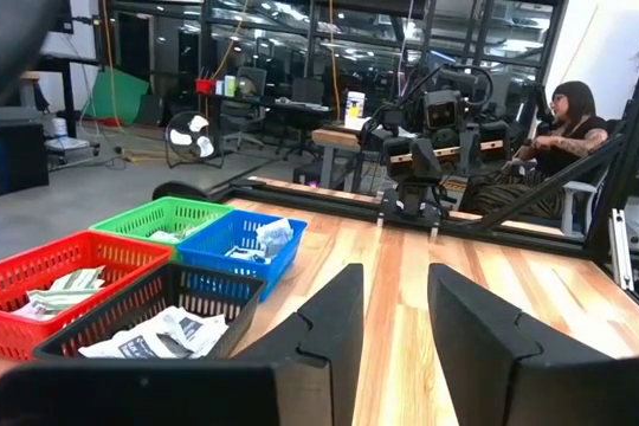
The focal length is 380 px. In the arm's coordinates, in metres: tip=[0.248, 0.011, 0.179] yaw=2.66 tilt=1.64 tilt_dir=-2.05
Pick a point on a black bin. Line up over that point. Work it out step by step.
Black bin: pixel (210, 291)
Going straight down, the gripper lands: below the image
Offset right in the image ≈ -0.153 m
Offset up in the image ≈ 0.254 m
Image right, in the arm's axes = (cos(yaw), sin(yaw)) = (cos(2.66), sin(2.66)) = (-0.886, 0.463)
Image up, in the arm's axes = (-sin(yaw), cos(yaw)) = (-0.463, -0.886)
Move = offset right · image right + offset up · image up = -0.153 · (-0.886, 0.463) + 0.254 · (-0.463, -0.886) = (0.018, -0.296) m
Target = tip + move = (0.248, 0.011) + (0.018, -0.296) = (0.266, -0.285) m
Length of the move = √(0.018² + (-0.296)²) = 0.297 m
Lined up to begin with (within 0.02 m)? 0.297 ≥ 0.02, so no
